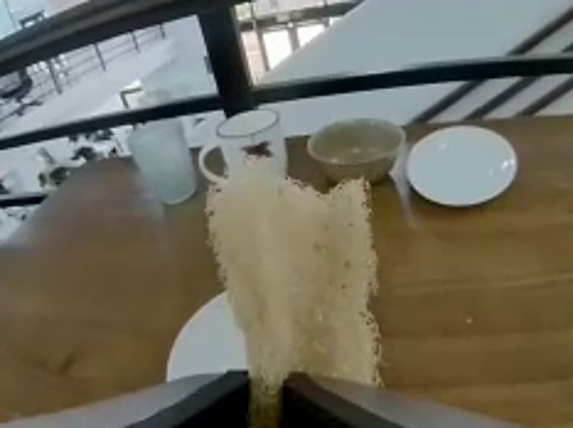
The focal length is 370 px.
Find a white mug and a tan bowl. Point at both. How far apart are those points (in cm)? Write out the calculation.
White mug: at (252, 131), depth: about 44.0 cm
Tan bowl: at (362, 146), depth: about 47.2 cm
Difference in the image plane: about 14.0 cm
Depth difference = 47.2 - 44.0 = 3.2 cm
Straight-line distance = sqrt(difference in the image plane^2 + depth difference^2) = sqrt(14.0^2 + 3.2^2) = 14.4 cm
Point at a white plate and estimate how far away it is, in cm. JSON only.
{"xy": [461, 168], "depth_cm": 41.7}
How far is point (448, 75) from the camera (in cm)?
56.9
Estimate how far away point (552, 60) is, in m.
0.52
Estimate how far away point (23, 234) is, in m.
0.53
